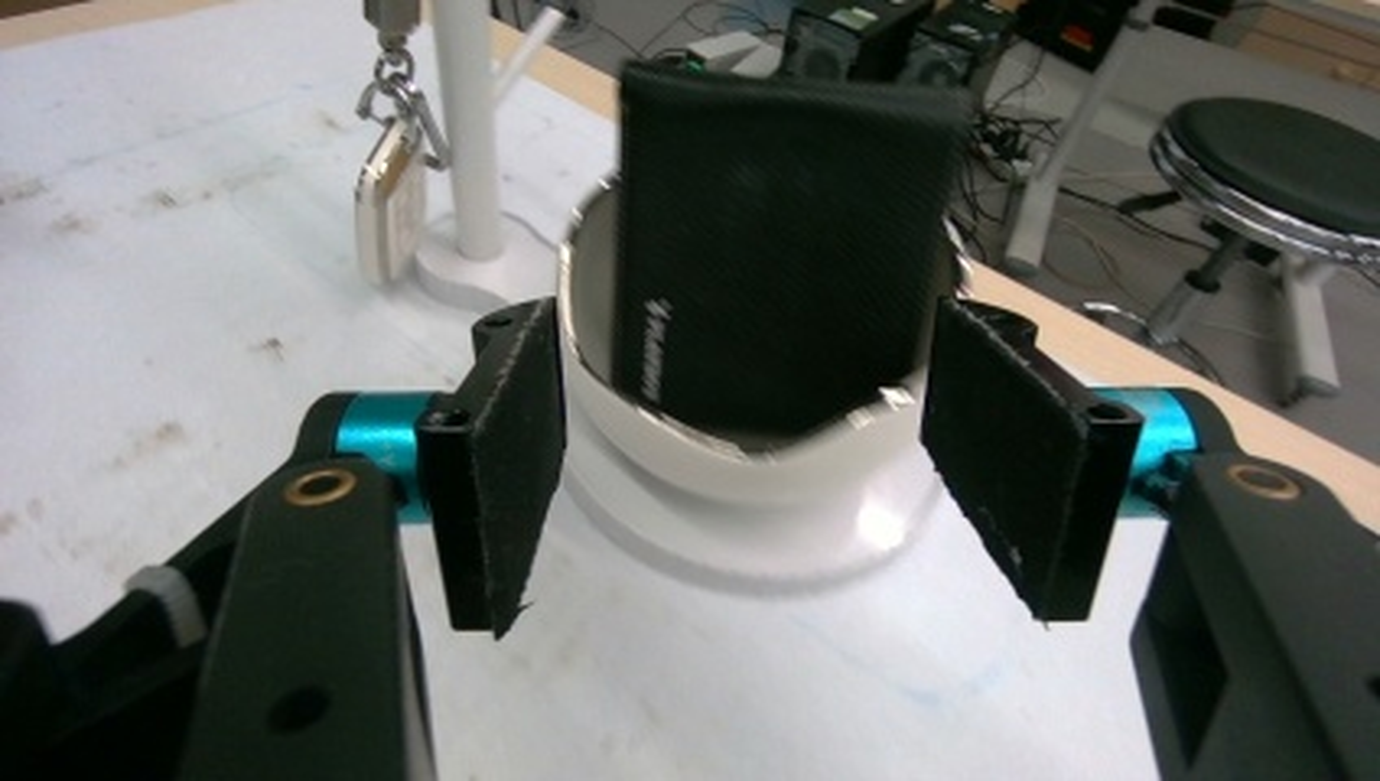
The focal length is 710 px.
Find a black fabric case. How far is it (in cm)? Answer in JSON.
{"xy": [782, 274], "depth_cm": 21.2}
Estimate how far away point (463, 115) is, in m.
0.27
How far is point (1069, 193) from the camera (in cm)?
176.2
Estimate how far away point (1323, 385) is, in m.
1.28
